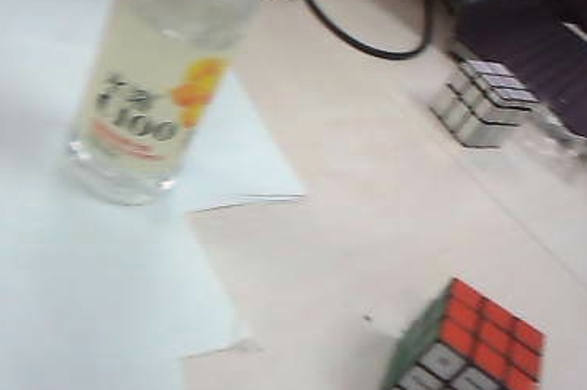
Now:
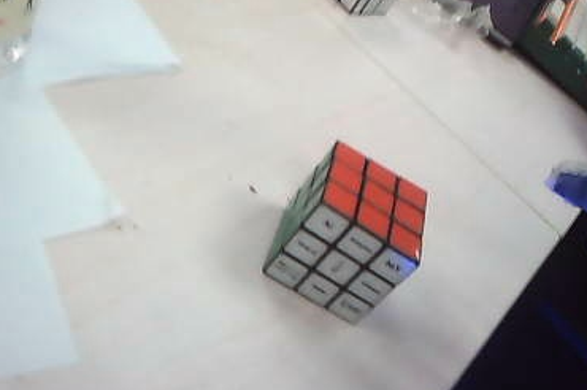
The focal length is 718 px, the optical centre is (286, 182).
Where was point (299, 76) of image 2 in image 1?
[414, 208]
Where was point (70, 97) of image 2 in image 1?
[208, 222]
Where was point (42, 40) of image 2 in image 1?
[188, 171]
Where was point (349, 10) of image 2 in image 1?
[464, 143]
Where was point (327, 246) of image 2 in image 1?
[442, 383]
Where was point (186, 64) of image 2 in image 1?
[310, 193]
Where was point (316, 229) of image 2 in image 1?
[431, 365]
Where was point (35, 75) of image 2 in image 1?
[180, 202]
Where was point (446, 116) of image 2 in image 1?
[562, 253]
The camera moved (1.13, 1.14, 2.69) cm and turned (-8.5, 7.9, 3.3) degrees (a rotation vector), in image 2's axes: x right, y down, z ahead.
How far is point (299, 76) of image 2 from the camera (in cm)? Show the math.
In image 1: (414, 208)
Lens distortion: small
Without the rotation = (414, 208) rotated by (8.5, -7.9, -3.3) degrees = (312, 97)
Shift in y = 97 − 76 = 21 px
Pixels from centre = 97 − 182 = -85 px
Depth = (focal length × move down − pixels from centre × move ahead) / shift = (718 × 1.14 − (-85) × 2.69) / 21 = (818.52 − (-228.65)) / 21 = 1047.17 / 21 = 49.9 cm
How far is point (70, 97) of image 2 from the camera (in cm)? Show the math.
In image 1: (208, 222)
Lens distortion: small
Without the rotation = (208, 222) rotated by (8.5, -7.9, -3.3) degrees = (105, 122)
Shift in x = 105 − 70 = 35 px
Pixels from centre = 105 − 286 = -181 px
Depth = (focal length × move right − pixels from centre × move ahead) / shift = (718 × 1.13 − (-181) × 2.69) / 35 = (811.34 − (-486.89)) / 35 = 1298.23 / 35 = 37.1 cm
